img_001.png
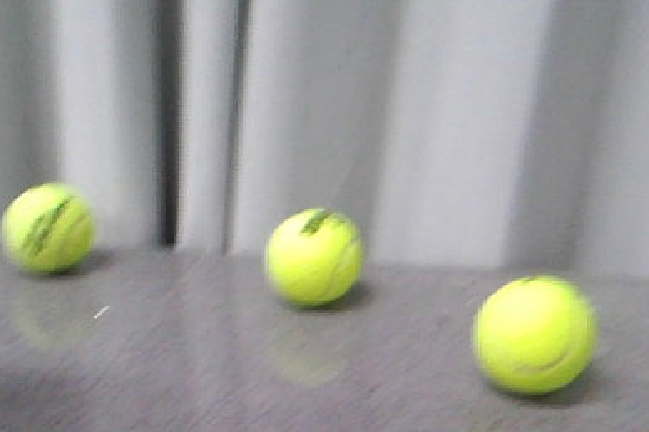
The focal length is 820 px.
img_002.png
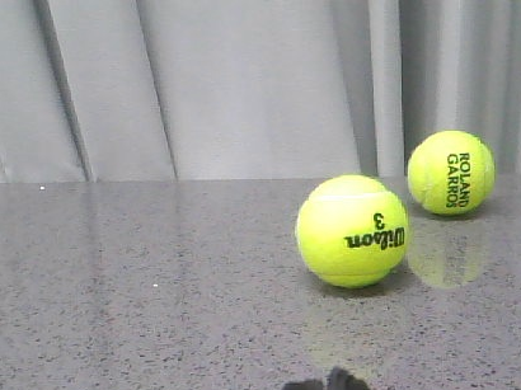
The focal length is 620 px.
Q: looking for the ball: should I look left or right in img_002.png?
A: Right.
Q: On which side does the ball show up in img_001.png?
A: Right.
